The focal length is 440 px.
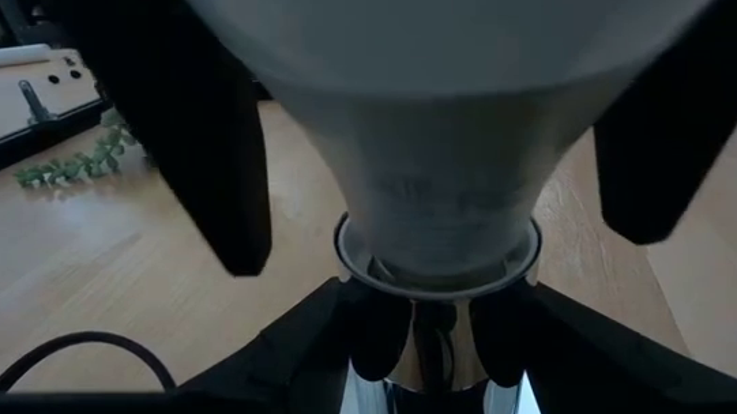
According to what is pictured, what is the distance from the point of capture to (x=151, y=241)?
0.248 metres

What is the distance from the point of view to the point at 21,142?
397mm

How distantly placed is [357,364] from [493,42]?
0.229 feet

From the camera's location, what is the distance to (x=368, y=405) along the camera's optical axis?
0.318ft

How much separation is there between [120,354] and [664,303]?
208mm

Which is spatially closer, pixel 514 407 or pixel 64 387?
pixel 514 407

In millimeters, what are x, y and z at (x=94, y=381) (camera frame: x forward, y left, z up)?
(162, 99, -63)

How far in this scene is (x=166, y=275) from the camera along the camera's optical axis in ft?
0.711

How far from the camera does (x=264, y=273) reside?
0.684 ft

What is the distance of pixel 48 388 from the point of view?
163mm

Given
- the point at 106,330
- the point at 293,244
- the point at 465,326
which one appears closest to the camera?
the point at 465,326

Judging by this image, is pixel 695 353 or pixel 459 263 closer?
pixel 459 263

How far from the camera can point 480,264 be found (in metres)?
0.075

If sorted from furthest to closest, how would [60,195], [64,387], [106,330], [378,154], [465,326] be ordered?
[60,195], [106,330], [64,387], [465,326], [378,154]

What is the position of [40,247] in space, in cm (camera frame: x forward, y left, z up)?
(25.9, 18.7, -2.3)

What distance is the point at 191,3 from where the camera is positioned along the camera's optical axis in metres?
0.045

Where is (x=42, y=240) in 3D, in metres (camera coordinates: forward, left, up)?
(0.267, 0.191, -0.020)

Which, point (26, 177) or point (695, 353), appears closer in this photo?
point (695, 353)

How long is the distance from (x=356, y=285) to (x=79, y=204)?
0.288 m

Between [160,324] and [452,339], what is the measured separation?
0.487ft

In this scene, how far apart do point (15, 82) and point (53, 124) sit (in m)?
0.419

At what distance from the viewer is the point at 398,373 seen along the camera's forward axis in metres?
0.087
